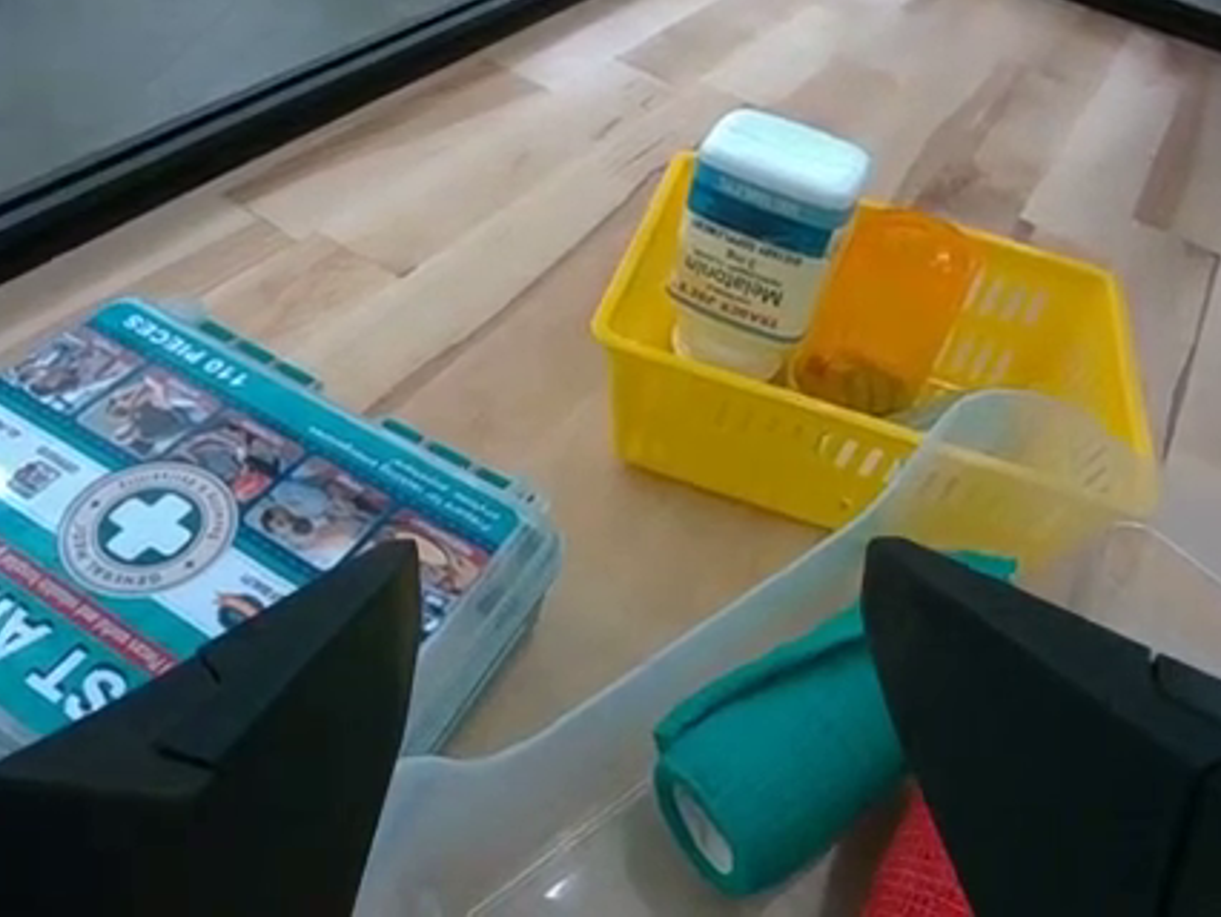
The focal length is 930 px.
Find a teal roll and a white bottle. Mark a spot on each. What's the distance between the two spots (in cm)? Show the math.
Teal roll: pixel (775, 772), depth ≈ 19.7 cm
White bottle: pixel (775, 184), depth ≈ 26.3 cm
Offset across the image ≈ 14.2 cm
Depth offset = 26.3 - 19.7 = 6.6 cm
Straight-line distance = √(offset across the image² + depth offset²) = √(14.2² + 6.6²) = 15.7 cm
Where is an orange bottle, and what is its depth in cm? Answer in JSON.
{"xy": [895, 287], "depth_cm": 29.6}
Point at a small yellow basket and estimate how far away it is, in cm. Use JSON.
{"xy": [775, 448], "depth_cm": 26.0}
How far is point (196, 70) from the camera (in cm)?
203.2
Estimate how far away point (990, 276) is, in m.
0.305
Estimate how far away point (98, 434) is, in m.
0.212
